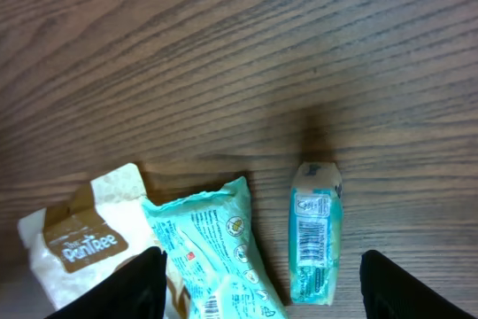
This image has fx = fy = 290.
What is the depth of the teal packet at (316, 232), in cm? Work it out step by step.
True size ≈ 2.8 cm
Opposite edges: (289, 231), (340, 234)
Apparent size = √((340 - 289)² + (234 - 231)²) = 51 px
Depth = focal length · true size / apparent size = 290 · 2.8 / 51 = 15.9 cm
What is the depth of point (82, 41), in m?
0.210
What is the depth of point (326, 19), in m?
0.173
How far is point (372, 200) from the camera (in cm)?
19.6
